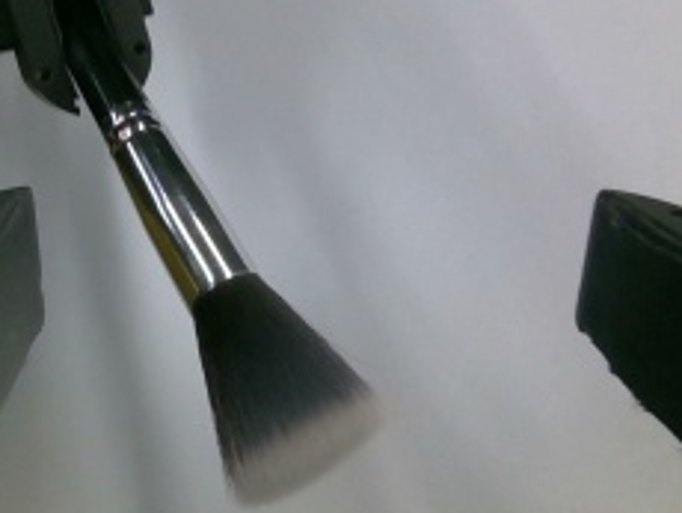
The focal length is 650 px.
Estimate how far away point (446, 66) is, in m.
0.25
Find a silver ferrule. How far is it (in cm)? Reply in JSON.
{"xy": [194, 241], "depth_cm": 11.3}
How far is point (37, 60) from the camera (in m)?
0.14
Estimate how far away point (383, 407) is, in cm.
18.3
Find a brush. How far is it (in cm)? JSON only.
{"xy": [292, 404], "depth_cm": 9.1}
